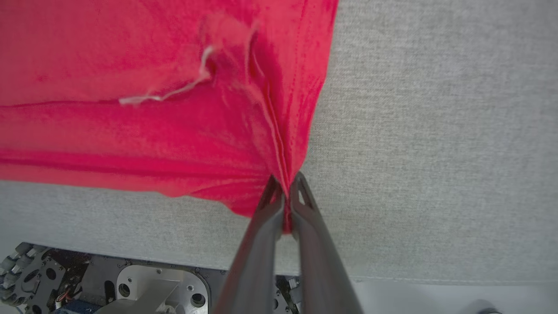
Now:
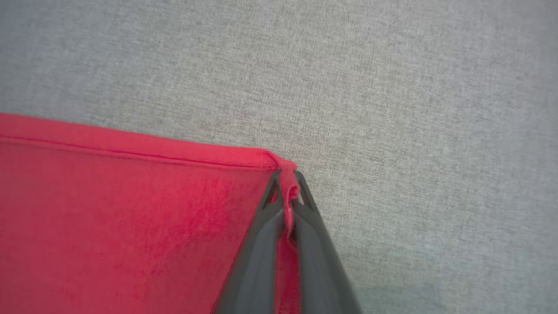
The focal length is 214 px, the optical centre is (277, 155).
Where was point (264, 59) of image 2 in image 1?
out of view
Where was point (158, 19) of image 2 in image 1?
out of view
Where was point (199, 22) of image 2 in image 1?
out of view
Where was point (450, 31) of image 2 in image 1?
out of view
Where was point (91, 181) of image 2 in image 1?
out of view
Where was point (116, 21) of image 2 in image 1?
out of view
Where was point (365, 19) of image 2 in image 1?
out of view
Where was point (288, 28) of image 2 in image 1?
out of view
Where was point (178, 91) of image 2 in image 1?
out of view
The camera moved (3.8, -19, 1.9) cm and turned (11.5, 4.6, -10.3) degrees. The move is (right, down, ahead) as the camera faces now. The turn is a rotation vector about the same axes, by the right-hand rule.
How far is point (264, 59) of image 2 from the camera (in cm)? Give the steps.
Same point in image 1: out of view, so can't triangulate
Depth by eye ≈ 11.6 cm
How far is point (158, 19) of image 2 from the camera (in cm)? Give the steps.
Same point in image 1: out of view, so can't triangulate
Depth by eye ≈ 11.8 cm
